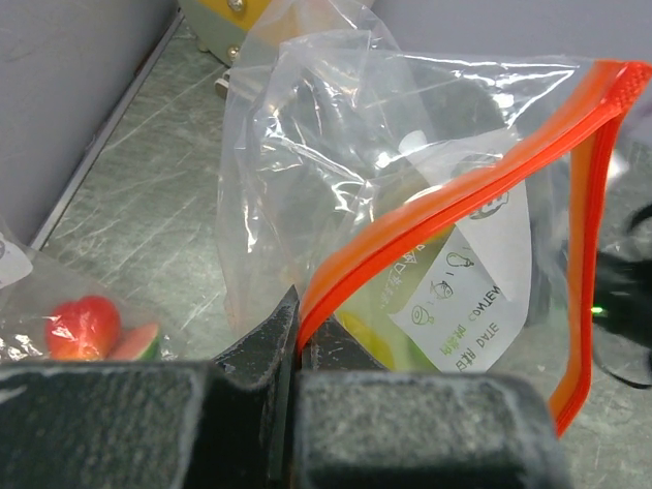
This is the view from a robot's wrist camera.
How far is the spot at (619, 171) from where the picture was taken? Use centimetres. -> 70.8
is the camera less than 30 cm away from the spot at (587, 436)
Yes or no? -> no
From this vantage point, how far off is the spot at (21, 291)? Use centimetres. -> 35.7
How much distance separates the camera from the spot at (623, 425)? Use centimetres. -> 51.2
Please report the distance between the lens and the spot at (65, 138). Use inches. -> 19.1
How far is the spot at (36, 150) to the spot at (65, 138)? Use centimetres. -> 4.9
